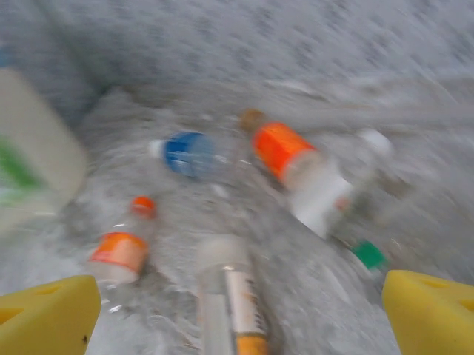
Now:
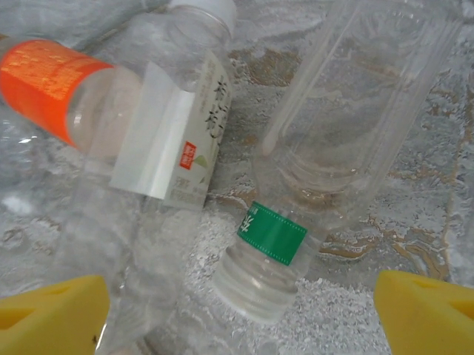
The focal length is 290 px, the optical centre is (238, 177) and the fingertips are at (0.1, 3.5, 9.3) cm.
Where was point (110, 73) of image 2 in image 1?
[312, 152]
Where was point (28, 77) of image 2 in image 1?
[275, 137]
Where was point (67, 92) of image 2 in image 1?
[292, 151]
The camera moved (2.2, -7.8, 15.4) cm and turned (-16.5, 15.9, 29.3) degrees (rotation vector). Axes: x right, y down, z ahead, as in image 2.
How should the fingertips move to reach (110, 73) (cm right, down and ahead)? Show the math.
Same point in image 1: (312, 152)
Lens distortion: small
Corrected for the turn = (312, 152) rotated by (16.5, -15.9, -29.3) degrees = (191, 53)
Disparity in x = 191 - 110 = 81 px
Pixels from centre = 191 - 238 = -47 px
Depth = (focal length * move right - pixels from centre * move ahead) / disparity = (290 * 2.2 - (-47) * 15.4) / 81 = (638 - (-723.8)) / 81 = 1361.8 / 81 = 16.8 cm
Right of the camera = (x - centre x) * depth / focal length = (110 - 238) * 16.8 / 290 = -7.4 cm
Down from the camera = (y - centre y) * depth / focal length = (73 - 177) * 16.8 / 290 = -6.0 cm
Offset = (right, down, depth) - fingertips = (-7.4, -6.0, 16.8) - (0.1, 3.5, 9.3) = (-7.5, -9.5, 7.5) cm
If I closed now, would that point be between the fingertips? no
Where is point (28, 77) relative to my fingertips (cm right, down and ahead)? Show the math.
Same point in image 1: (275, 137)
Lens distortion: small
Corrected for the turn = (275, 137) rotated by (16.5, -15.9, -29.3) degrees = (147, 54)
Disparity in x = 147 - 28 = 119 px
Pixels from centre = 147 - 238 = -91 px
Depth = (focal length * move right - pixels from centre * move ahead) / disparity = (290 * 2.2 - (-91) * 15.4) / 119 = (638 - (-1401.4)) / 119 = 2039.4 / 119 = 17.1 cm
Right of the camera: about -12.5 cm
Down from the camera: about -6.0 cm
Offset = (right, down, depth) - fingertips = (-12.5, -6.0, 17.1) - (0.1, 3.5, 9.3) = (-12.6, -9.5, 7.8) cm
If I closed now, would that point be between the fingertips? no
